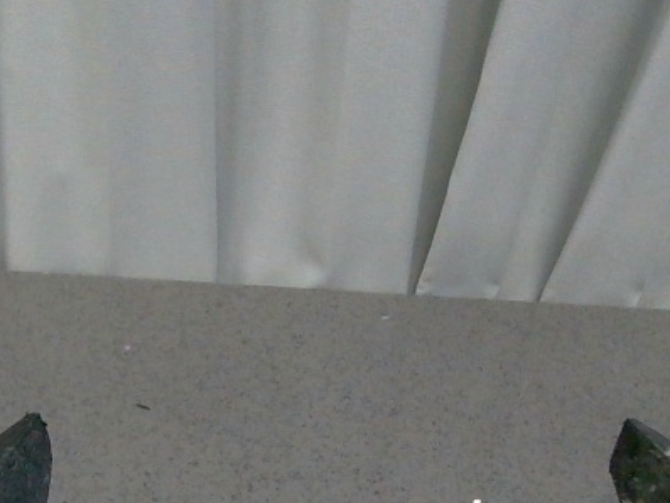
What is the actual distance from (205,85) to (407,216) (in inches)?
8.46

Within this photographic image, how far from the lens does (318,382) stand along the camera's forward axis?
54.1 centimetres

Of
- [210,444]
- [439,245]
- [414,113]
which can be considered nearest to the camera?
[210,444]

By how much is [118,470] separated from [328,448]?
5.80 inches

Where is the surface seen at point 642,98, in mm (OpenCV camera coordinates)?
(248, -122, 588)

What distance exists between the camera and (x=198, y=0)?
53.7 centimetres

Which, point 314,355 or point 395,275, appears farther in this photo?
point 395,275

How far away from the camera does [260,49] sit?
56.6cm

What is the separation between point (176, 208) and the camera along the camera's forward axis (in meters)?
0.618

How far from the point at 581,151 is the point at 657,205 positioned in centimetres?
8.6

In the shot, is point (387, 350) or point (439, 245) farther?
point (439, 245)

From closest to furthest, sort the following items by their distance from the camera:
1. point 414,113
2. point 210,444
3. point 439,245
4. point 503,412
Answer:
point 210,444 < point 503,412 < point 414,113 < point 439,245

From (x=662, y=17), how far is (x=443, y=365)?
12.59 inches

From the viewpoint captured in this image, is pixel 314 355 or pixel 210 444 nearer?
pixel 210 444

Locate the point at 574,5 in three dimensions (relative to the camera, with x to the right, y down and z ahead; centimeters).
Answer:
(18.4, -18.9, 56.2)

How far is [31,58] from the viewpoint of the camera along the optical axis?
1.800 ft

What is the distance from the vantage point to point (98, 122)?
0.579m

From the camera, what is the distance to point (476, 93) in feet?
1.895

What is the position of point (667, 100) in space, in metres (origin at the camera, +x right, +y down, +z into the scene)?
(0.270, -0.122, 0.593)

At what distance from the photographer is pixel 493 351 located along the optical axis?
60.9 cm

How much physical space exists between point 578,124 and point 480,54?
4.33 inches

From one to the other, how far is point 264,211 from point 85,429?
0.264m

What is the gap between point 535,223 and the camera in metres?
0.663
